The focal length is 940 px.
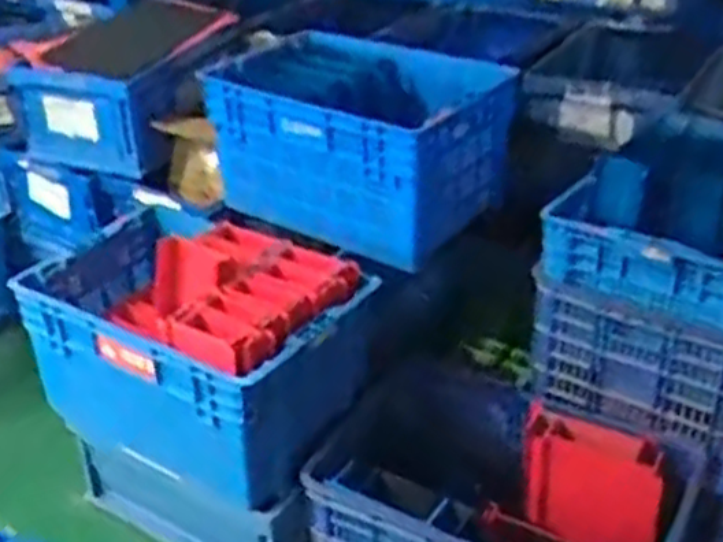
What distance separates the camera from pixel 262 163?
1.900 metres

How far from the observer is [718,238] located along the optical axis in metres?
1.927

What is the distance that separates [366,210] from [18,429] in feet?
3.164

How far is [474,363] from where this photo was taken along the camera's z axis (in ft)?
6.510

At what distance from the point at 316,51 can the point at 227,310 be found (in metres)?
0.697

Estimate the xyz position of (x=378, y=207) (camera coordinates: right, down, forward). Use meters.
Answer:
(0.032, -0.121, 1.789)

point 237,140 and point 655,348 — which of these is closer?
point 655,348

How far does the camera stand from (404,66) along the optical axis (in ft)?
6.129

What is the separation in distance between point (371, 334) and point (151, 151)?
70.2 centimetres

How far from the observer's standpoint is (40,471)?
2031 mm

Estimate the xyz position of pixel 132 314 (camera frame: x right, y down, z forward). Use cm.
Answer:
(-45.7, 8.6, 185.8)

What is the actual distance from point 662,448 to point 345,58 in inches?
37.75

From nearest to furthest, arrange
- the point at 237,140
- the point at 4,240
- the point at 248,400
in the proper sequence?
the point at 248,400 < the point at 237,140 < the point at 4,240

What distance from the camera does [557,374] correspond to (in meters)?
1.763

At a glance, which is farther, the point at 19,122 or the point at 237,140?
the point at 19,122

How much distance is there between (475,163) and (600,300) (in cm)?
39.5

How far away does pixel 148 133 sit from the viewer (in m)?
2.067

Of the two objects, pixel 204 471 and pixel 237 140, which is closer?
pixel 204 471

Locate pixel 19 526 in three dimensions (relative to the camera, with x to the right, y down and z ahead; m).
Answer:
(-0.735, 0.550, 1.997)

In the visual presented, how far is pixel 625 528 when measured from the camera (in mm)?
1767

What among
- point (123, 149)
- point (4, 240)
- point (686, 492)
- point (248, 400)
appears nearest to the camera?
point (248, 400)

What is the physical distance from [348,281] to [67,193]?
936 millimetres

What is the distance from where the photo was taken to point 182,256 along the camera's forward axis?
168.6 centimetres
